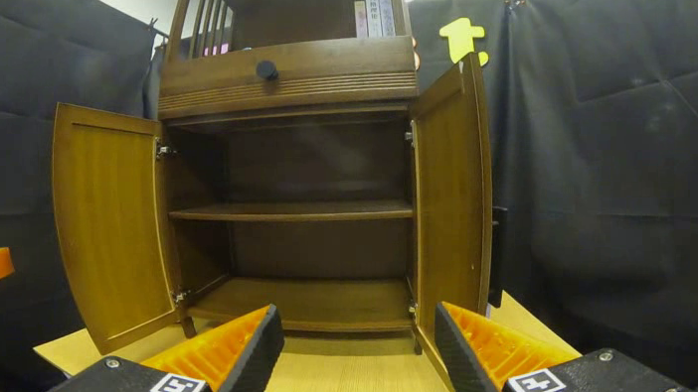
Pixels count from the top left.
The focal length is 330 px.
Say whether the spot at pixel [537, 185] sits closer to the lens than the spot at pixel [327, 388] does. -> no
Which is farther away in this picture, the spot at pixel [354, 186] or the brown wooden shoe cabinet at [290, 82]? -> Between the spot at pixel [354, 186] and the brown wooden shoe cabinet at [290, 82], the greater distance from the camera belongs to the spot at pixel [354, 186].
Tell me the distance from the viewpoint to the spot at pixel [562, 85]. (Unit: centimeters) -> The image puts the spot at pixel [562, 85] at a depth of 86.4 cm.
